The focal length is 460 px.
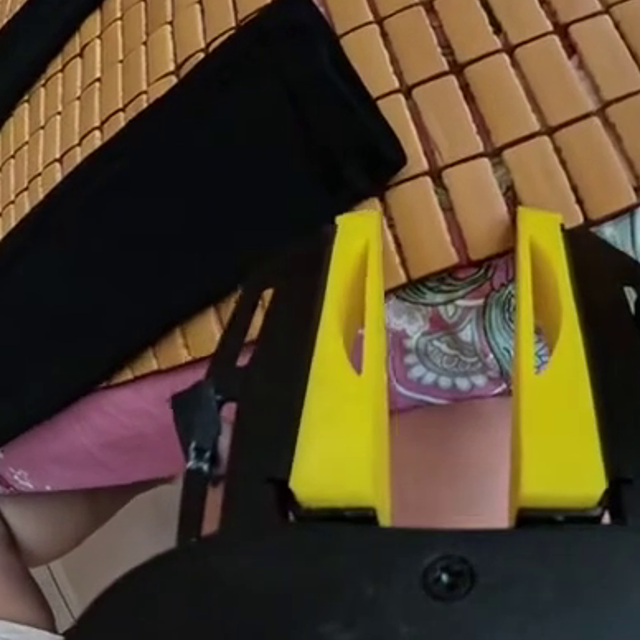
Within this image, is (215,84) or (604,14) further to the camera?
(215,84)

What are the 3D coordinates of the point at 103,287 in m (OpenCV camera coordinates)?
(-0.122, -0.013, 0.253)

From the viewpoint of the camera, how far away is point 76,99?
279 mm

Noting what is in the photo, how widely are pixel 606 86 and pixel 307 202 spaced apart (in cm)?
12.8

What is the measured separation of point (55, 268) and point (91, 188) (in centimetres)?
5.8

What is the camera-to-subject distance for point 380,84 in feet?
0.568

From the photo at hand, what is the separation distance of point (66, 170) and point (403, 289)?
23.9 centimetres

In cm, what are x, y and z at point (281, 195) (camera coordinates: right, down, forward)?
(-1.8, -5.2, 19.4)

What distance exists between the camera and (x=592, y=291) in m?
0.079

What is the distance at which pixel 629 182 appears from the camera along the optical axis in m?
0.132

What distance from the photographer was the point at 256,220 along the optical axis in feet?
0.658

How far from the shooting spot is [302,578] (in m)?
0.054

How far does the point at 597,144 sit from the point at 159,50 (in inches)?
9.49

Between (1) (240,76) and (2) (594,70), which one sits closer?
(2) (594,70)

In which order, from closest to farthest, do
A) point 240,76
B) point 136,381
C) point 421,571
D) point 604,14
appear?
point 421,571 → point 604,14 → point 240,76 → point 136,381

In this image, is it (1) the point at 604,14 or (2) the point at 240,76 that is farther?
(2) the point at 240,76

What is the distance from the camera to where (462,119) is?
0.521ft

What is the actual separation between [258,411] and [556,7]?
178 millimetres

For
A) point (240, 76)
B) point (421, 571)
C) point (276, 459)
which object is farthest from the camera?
point (240, 76)

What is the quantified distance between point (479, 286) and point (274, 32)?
151 mm

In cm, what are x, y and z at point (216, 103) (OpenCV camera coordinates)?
(-5.5, -10.1, 21.0)

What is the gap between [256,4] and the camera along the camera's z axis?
0.656 feet

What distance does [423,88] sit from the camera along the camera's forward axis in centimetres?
16.5
